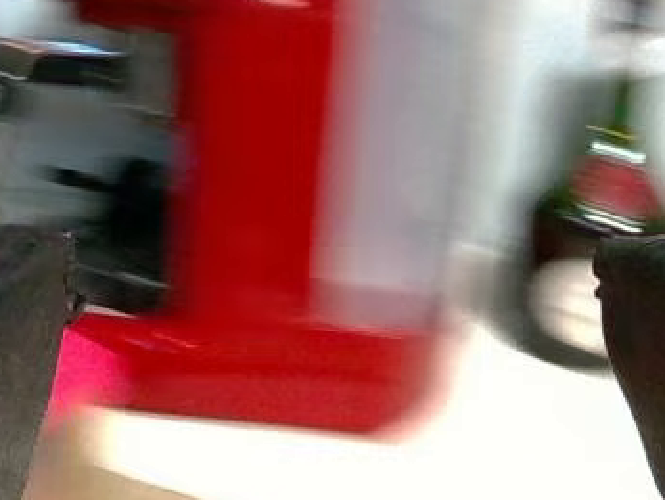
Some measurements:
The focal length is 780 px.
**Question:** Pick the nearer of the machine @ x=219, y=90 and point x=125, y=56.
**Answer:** It looks like the machine @ x=219, y=90 is nearer.

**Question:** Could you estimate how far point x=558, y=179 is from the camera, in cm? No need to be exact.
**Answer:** Maybe 47 centimetres.

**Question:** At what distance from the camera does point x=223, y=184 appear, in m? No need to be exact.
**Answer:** It's 0.33 metres away.

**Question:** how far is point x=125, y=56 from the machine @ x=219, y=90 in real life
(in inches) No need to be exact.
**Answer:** approx 3 inches

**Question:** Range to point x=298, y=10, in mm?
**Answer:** 310 millimetres from the camera.

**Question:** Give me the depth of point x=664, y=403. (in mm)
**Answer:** About 89 millimetres.

